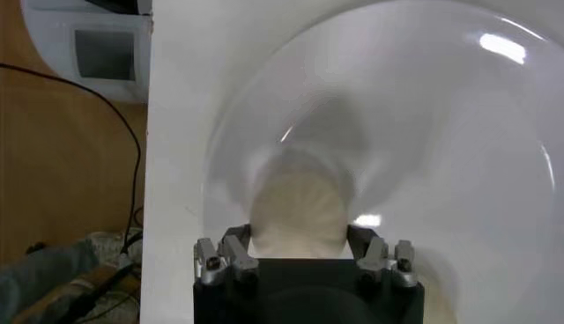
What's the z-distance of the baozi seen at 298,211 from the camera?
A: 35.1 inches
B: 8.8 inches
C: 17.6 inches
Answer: B
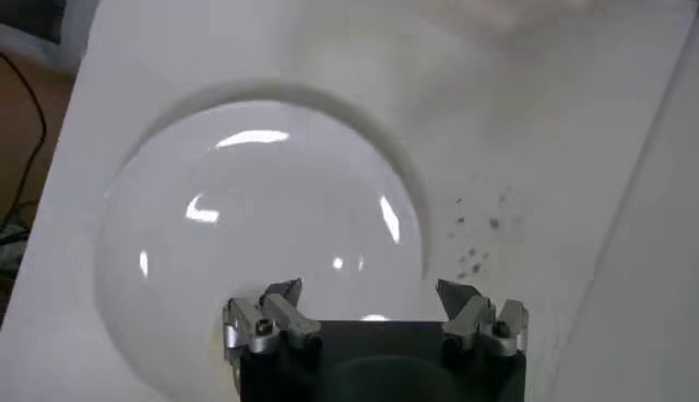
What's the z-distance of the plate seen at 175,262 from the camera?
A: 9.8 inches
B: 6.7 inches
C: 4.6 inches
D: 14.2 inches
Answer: D
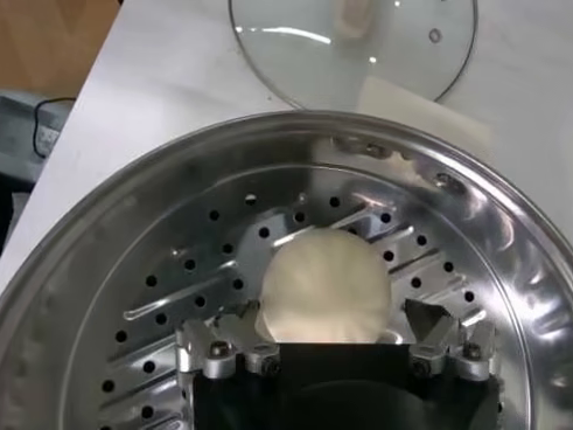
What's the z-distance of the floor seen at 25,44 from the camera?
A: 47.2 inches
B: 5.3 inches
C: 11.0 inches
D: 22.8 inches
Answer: A
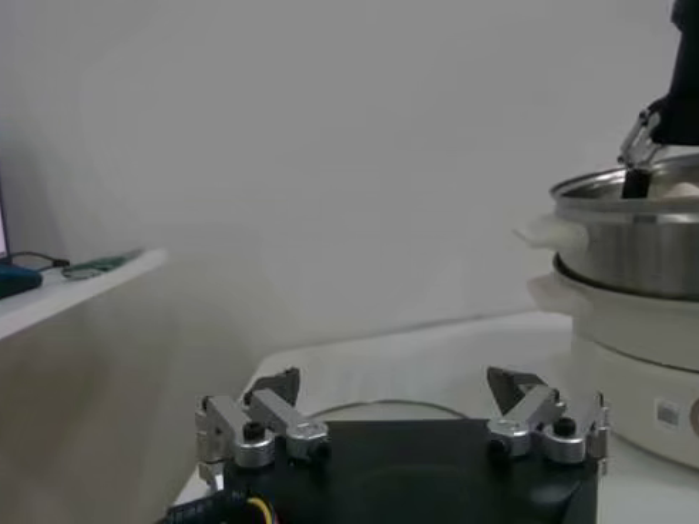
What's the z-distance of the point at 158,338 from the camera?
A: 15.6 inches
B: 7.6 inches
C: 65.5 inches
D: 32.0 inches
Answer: D
